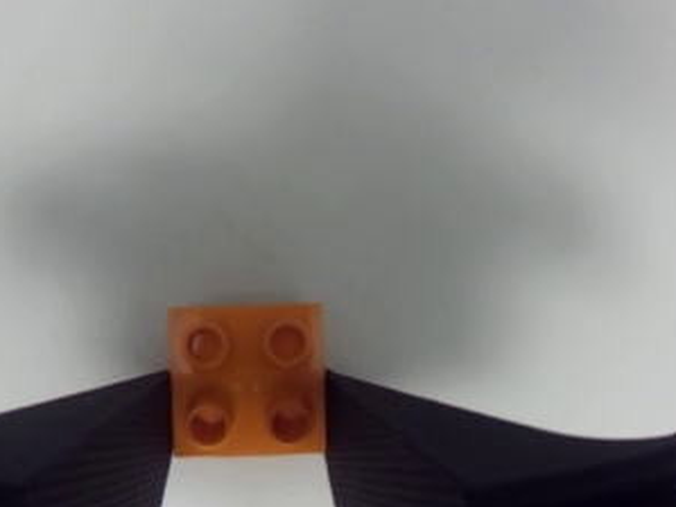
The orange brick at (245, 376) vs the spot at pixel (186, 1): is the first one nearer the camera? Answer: yes
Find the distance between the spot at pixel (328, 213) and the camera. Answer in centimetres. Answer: 12.8 centimetres
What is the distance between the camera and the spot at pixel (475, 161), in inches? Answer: 5.4 inches
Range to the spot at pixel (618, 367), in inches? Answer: 5.4 inches
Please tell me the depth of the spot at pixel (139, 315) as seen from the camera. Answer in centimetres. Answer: 11.7 centimetres
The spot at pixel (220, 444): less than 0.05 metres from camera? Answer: no
